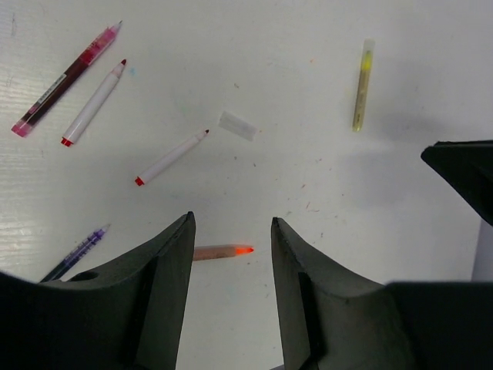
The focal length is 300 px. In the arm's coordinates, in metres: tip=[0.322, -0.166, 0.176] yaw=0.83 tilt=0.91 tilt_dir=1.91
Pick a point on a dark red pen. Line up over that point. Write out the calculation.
Dark red pen: pixel (26, 123)
Going straight down, the gripper lands at: (152, 187)
Error right in the picture ~ -0.097 m
Error up in the picture ~ 0.055 m
Picture right, in the arm's axes = (cos(yaw), sin(yaw)) = (cos(0.83), sin(0.83)) = (0.675, 0.738)
Picture up, in the arm's axes = (-sin(yaw), cos(yaw)) = (-0.738, 0.675)
Move = error right * picture right + error up * picture up = -0.097 * (0.675, 0.738) + 0.055 * (-0.738, 0.675) = (-0.106, -0.034) m
Target = tip + move = (0.322, -0.166) + (-0.106, -0.034) = (0.216, -0.200) m
Distance to move = sqrt((-0.106)**2 + (-0.034)**2) = 0.111 m
Lined up before the move (within 0.02 m)? 0.111 >= 0.02, so no
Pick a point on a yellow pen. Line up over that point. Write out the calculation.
Yellow pen: pixel (367, 58)
Going straight down, the gripper lands at: (152, 187)
Error right in the picture ~ 0.280 m
Error up in the picture ~ 0.163 m
Picture right, in the arm's axes = (cos(yaw), sin(yaw)) = (cos(0.83), sin(0.83)) = (0.675, 0.738)
Picture up, in the arm's axes = (-sin(yaw), cos(yaw)) = (-0.738, 0.675)
Move = error right * picture right + error up * picture up = 0.280 * (0.675, 0.738) + 0.163 * (-0.738, 0.675) = (0.069, 0.317) m
Target = tip + move = (0.322, -0.166) + (0.069, 0.317) = (0.391, 0.151) m
Distance to move = sqrt(0.069**2 + 0.317**2) = 0.324 m
Lined up before the move (within 0.02 m)? 0.324 >= 0.02, so no
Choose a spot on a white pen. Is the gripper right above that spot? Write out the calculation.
White pen: pixel (82, 119)
Going straight down, the gripper lands at: (152, 187)
Error right in the picture ~ -0.057 m
Error up in the picture ~ 0.061 m
Picture right, in the arm's axes = (cos(yaw), sin(yaw)) = (cos(0.83), sin(0.83)) = (0.675, 0.738)
Picture up, in the arm's axes = (-sin(yaw), cos(yaw)) = (-0.738, 0.675)
Move = error right * picture right + error up * picture up = -0.057 * (0.675, 0.738) + 0.061 * (-0.738, 0.675) = (-0.083, -0.001) m
Target = tip + move = (0.322, -0.166) + (-0.083, -0.001) = (0.239, -0.167) m
Distance to move = sqrt((-0.083)**2 + (-0.001)**2) = 0.083 m
Lined up (within 0.02 m)? 0.083 >= 0.02, so no
